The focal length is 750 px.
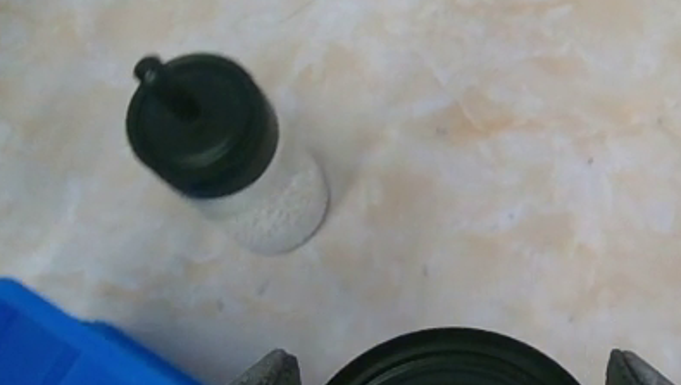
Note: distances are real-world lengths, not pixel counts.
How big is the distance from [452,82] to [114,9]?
225 millimetres

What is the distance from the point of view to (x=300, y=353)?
40.9 cm

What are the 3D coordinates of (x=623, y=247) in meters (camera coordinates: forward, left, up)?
(0.385, -0.153, -0.029)

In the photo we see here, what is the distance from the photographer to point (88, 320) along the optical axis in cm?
44.6

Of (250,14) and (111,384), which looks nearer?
(111,384)

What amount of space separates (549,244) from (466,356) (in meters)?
0.281

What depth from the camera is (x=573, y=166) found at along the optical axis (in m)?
0.408

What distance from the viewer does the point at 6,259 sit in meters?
0.472

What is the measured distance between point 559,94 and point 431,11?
96 millimetres

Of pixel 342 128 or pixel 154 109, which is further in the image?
pixel 342 128

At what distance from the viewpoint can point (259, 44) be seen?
48.5cm

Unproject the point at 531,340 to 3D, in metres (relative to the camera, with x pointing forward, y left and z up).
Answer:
(0.380, -0.101, -0.078)

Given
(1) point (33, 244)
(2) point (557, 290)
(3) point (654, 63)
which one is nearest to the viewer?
(2) point (557, 290)

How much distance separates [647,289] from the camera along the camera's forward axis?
0.374 m

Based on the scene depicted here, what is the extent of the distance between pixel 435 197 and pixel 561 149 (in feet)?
0.251

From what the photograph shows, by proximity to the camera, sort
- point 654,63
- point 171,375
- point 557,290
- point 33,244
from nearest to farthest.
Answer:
point 171,375, point 557,290, point 654,63, point 33,244

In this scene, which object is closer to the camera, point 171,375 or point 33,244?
point 171,375

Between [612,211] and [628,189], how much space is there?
1.6 cm

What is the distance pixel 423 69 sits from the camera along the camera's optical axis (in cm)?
45.2

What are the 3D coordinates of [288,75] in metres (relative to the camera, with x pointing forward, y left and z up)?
(0.472, 0.029, 0.070)

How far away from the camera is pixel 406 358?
0.132m

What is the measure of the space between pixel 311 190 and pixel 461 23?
0.473 feet

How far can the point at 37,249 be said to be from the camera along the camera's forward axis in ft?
1.542
